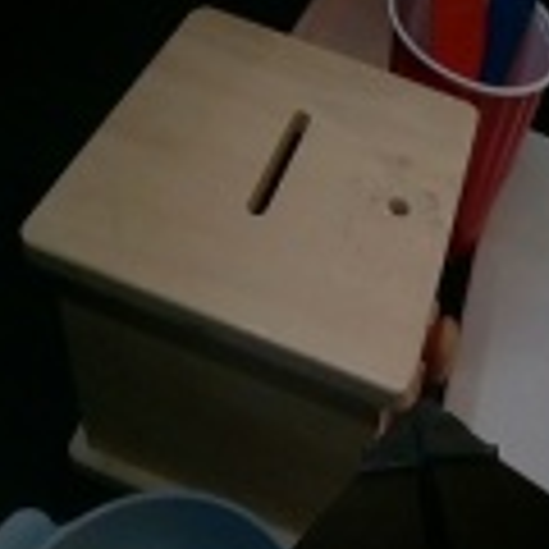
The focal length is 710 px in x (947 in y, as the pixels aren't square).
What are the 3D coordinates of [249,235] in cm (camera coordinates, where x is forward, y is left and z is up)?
(27.4, 0.9, 1.1)

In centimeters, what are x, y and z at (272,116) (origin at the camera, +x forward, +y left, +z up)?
(31.8, 0.0, 5.2)

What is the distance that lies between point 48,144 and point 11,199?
0.05 m

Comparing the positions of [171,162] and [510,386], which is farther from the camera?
[510,386]

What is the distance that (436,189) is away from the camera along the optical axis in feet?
0.97

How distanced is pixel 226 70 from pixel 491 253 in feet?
0.63

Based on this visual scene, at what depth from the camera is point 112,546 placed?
0.28 metres

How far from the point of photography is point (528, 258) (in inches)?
17.04

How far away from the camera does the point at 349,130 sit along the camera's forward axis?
31.5cm

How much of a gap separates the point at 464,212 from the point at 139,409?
20.6 cm

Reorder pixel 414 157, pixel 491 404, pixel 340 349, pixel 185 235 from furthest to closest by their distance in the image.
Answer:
pixel 491 404 → pixel 414 157 → pixel 185 235 → pixel 340 349

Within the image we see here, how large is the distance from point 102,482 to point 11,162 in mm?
205

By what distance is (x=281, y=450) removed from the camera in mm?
285

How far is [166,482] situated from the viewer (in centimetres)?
33.0

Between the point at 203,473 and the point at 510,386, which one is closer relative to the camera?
the point at 203,473

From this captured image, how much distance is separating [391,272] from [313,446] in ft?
0.19

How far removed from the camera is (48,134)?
1.637 ft

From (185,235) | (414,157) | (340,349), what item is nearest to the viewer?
(340,349)

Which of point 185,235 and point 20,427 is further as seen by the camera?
point 20,427

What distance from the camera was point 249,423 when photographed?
0.930 feet

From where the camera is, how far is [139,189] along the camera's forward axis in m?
0.29

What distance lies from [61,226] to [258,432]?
3.63 inches

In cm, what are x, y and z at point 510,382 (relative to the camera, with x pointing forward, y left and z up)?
(37.4, -12.9, -4.4)
